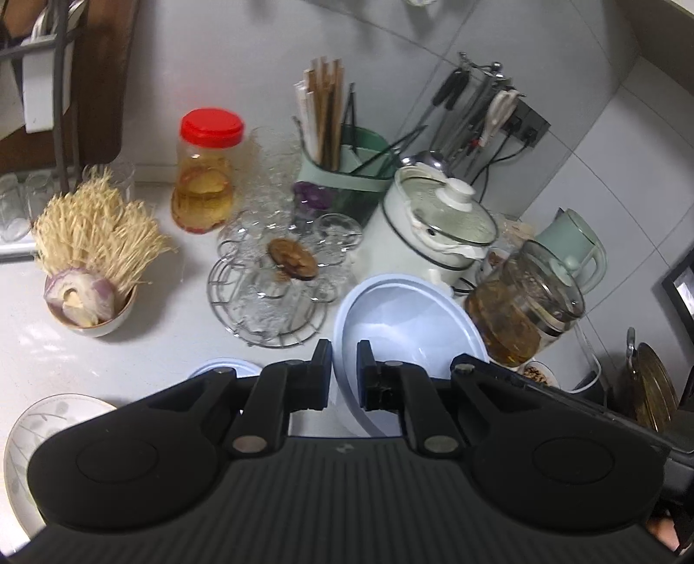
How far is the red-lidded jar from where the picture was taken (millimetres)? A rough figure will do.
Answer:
408
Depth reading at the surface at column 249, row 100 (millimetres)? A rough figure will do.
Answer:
427
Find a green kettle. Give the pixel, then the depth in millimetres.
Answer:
column 573, row 247, 639 mm
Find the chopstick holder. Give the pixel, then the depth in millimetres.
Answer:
column 347, row 173, 477 mm
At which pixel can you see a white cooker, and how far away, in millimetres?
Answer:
column 433, row 234, 412 mm
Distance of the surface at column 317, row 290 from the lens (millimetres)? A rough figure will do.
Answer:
396
